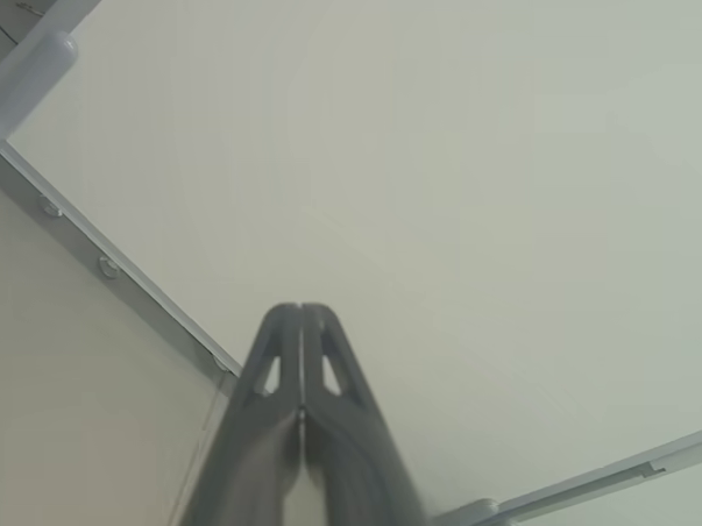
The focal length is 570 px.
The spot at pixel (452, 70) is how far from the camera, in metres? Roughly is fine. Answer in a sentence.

In camera coordinates, the spot at pixel (452, 70) has a depth of 0.63 metres.

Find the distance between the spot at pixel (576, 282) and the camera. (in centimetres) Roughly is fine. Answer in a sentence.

The camera is separated from the spot at pixel (576, 282) by 76 centimetres.

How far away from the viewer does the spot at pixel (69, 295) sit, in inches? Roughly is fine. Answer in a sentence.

The spot at pixel (69, 295) has a depth from the camera of 30 inches.

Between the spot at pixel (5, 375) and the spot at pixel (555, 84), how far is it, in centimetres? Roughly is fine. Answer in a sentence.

Measured point to point, the spot at pixel (555, 84) and the spot at pixel (5, 375) are 69 centimetres apart.

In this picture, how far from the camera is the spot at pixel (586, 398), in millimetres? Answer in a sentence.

Along the camera's viewing axis, the spot at pixel (586, 398) is 865 millimetres out.

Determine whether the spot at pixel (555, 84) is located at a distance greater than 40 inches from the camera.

no

